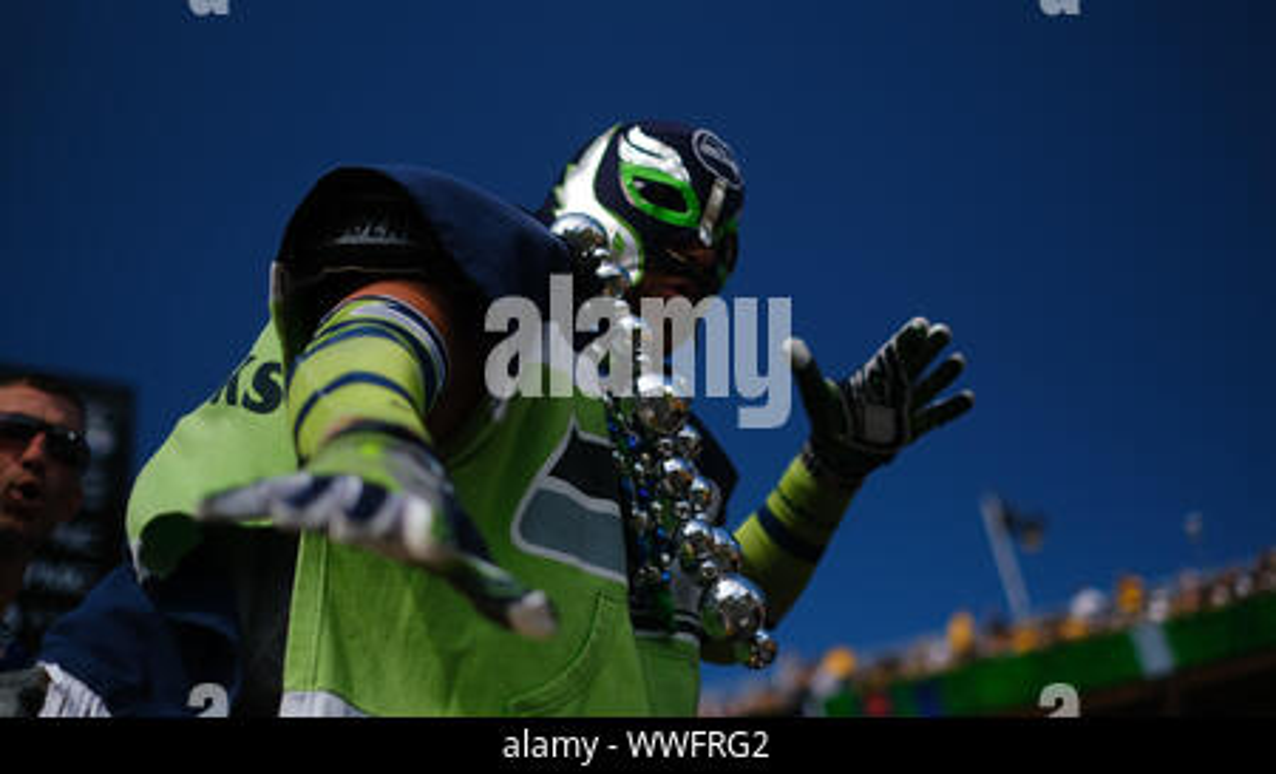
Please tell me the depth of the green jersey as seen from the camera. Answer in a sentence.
The camera's distance to the green jersey comes out to 1.97 metres.
